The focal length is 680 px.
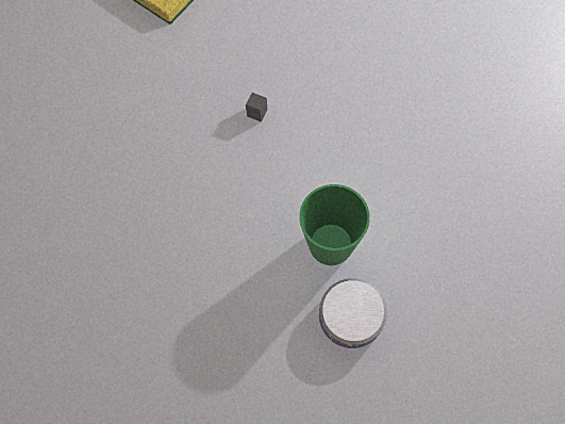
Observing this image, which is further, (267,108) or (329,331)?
(267,108)

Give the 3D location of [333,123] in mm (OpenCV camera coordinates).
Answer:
(74, -128, 976)

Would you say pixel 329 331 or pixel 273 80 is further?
pixel 273 80

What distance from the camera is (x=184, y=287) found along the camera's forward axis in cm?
89.5

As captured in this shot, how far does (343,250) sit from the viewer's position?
804 mm

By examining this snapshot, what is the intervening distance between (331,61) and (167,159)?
28.5cm

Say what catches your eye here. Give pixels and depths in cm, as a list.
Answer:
- can [352, 313]: 84.1 cm
- cup [333, 223]: 91.2 cm
- block [256, 107]: 95.0 cm

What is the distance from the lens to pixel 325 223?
910 millimetres

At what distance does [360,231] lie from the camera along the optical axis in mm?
848

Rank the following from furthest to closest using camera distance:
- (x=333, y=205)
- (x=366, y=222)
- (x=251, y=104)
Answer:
1. (x=251, y=104)
2. (x=333, y=205)
3. (x=366, y=222)

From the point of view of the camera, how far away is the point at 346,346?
2.785 feet

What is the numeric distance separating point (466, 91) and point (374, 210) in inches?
9.28

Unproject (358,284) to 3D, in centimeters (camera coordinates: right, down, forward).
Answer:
(9.6, 9.2, 85.4)

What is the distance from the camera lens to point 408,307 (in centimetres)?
87.7

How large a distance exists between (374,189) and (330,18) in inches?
11.37

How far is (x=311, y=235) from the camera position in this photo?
0.902 m

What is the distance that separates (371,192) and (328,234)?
0.089 metres

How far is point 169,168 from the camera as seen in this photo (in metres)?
0.957
